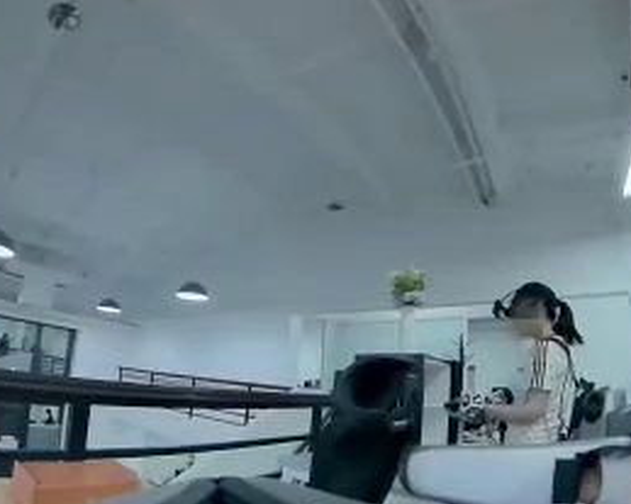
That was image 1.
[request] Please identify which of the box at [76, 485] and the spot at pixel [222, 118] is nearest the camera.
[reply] The box at [76, 485]
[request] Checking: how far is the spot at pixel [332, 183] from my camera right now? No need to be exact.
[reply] 4.8 meters
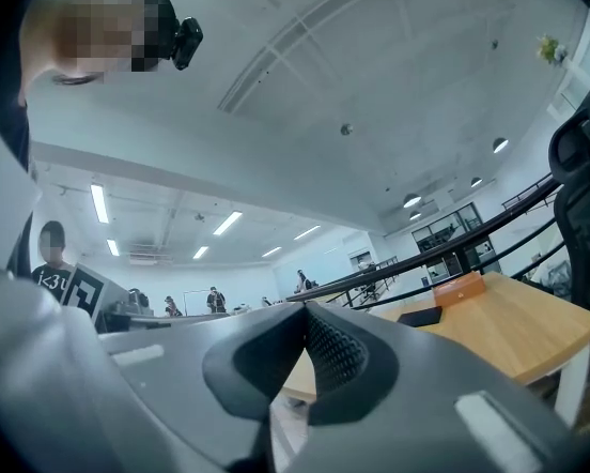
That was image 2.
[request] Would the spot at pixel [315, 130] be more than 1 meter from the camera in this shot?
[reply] Yes
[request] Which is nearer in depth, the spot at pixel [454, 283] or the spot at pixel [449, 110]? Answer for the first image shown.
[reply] The spot at pixel [449, 110]
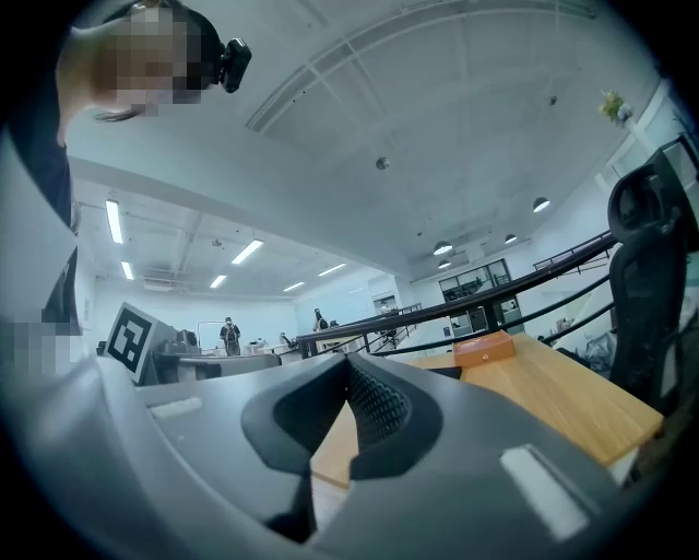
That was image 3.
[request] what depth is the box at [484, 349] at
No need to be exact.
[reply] 0.5 meters
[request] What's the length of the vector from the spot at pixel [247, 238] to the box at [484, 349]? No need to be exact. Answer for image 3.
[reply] 4.9 meters
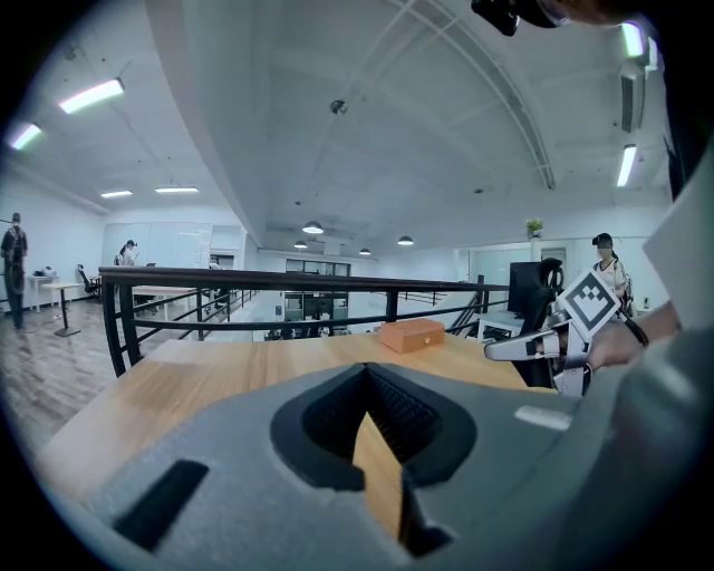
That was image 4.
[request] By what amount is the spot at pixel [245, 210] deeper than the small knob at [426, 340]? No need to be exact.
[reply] 2.1 meters
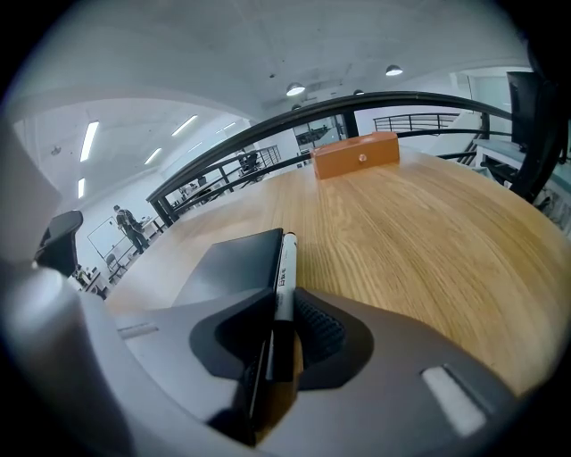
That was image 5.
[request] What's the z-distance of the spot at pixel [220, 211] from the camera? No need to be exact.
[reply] 0.5 meters
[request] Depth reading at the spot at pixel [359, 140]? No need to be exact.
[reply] 0.4 meters
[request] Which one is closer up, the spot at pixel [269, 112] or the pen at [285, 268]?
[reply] The pen at [285, 268]
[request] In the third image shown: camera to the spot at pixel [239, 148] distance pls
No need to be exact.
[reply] 1.4 meters
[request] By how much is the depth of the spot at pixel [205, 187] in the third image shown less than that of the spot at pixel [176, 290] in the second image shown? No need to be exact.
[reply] 4.0 meters
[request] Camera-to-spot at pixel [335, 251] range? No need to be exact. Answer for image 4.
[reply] 6.7 meters
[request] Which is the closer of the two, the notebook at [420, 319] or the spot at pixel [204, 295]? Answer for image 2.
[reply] The notebook at [420, 319]
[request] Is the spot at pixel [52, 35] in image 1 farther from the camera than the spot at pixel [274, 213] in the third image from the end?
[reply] Yes
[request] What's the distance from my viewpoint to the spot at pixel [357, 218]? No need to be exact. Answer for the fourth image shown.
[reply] 5.9 meters
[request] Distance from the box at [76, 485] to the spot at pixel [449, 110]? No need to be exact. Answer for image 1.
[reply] 3.7 meters
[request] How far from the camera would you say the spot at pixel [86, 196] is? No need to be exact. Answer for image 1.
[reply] 4.4 meters
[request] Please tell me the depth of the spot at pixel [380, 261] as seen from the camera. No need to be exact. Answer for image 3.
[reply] 4.0 meters
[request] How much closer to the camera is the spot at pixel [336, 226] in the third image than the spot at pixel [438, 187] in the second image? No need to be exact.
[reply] 2.2 meters
